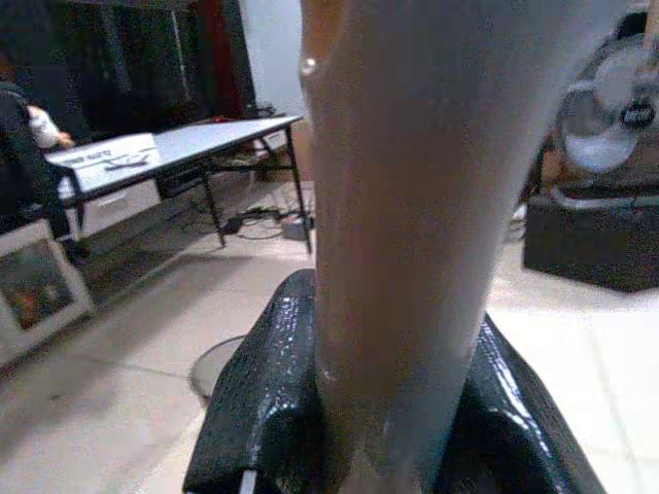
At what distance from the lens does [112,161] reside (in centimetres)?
125.6

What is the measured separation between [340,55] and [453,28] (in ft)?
0.047

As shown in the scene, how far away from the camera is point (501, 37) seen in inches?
1.96

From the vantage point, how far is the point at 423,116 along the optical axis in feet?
0.178

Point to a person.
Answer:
[27,133]

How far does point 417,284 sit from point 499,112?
0.087ft

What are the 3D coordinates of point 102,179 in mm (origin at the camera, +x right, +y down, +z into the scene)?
(-574, -169, 1047)

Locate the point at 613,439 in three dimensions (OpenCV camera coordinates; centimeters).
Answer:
(60.8, 41.6, 89.7)

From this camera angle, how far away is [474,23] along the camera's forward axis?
48 mm

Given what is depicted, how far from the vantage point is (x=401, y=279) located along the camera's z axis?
0.063 meters

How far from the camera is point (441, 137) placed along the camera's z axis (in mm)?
55

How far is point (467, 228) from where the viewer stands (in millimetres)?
62

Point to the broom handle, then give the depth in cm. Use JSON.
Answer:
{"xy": [413, 207], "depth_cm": 5.9}

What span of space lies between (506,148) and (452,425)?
0.042m

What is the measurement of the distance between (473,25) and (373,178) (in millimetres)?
22

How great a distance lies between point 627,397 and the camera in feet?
3.217
